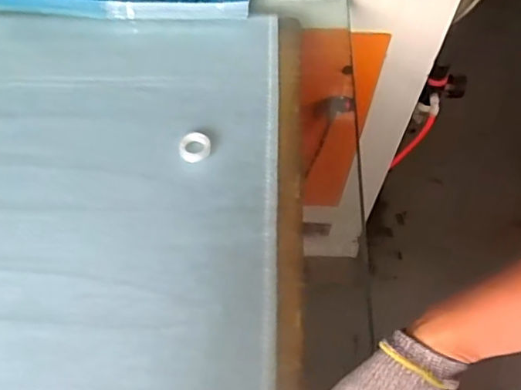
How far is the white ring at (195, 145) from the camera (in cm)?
64.8
